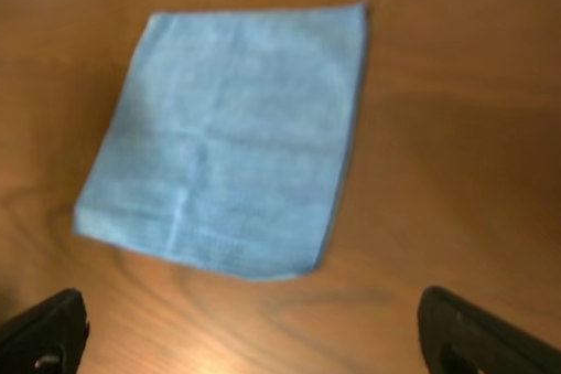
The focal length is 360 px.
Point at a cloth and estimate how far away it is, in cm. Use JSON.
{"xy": [209, 194], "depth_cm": 36.6}
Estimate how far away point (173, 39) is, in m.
0.452
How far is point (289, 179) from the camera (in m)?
0.341
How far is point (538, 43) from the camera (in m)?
0.296
